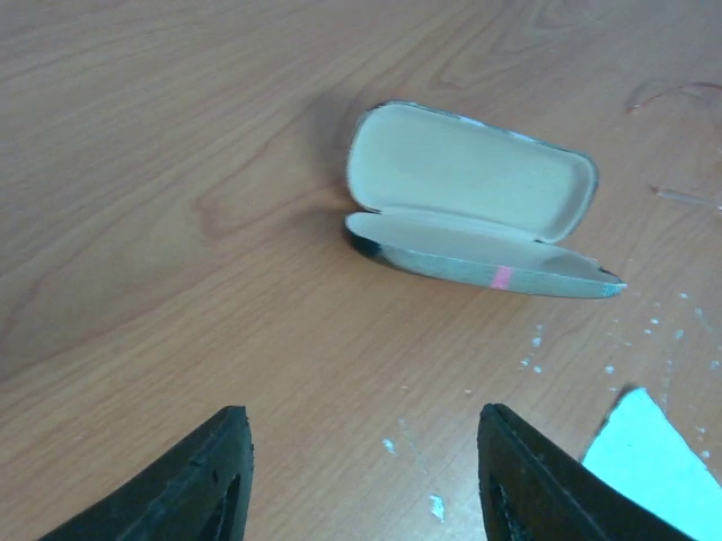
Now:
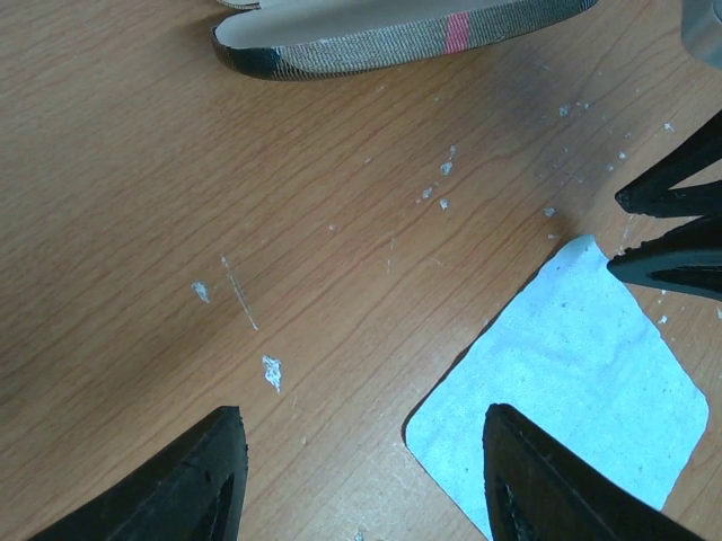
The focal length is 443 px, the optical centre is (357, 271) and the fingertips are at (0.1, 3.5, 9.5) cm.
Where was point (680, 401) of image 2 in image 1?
out of view
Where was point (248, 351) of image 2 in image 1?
[421, 490]
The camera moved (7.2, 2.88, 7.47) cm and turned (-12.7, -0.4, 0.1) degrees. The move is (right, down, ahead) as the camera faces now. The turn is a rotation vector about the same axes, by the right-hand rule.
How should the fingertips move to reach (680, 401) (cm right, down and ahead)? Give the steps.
Match in image 1: out of view, so can't triangulate
Depth ≈ 23.2 cm
Right of the camera ≈ 17.2 cm
Down from the camera ≈ 6.9 cm
Offset = (right, down, depth) - fingertips = (17.2, 6.9, 23.2) - (0.1, 3.5, 9.5) = (17.1, 3.4, 13.7) cm
Is that point where the fingertips would close? no
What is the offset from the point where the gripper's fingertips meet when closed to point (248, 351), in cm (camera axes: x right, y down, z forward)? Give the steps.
Match in image 1: (421, 490)
Lens distortion: small
Without the rotation = (421, 490) rotated by (12.7, 0.4, -0.1) degrees = (419, 378)
Shift in x = 419 - 248 = 171 px
Pixels from centre = 419 - 357 = 62 px
Depth = (focal length × move right - pixels from centre × move ahead) / shift = (443 × 7.2 - 62 × 7.47) / 171 = (3189.6 - 463.14) / 171 = 2726.46 / 171 = 15.9 cm
Right of the camera = (x - centre x) × depth / focal length = (248 - 357) × 15.9 / 443 = -3.9 cm
Down from the camera = (y - centre y) × depth / focal length = (351 - 271) × 15.9 / 443 = 2.9 cm
Offset = (right, down, depth) - fingertips = (-3.9, 2.9, 15.9) - (0.1, 3.5, 9.5) = (-4.0, -0.6, 6.4) cm
Is that point where the fingertips would close? no
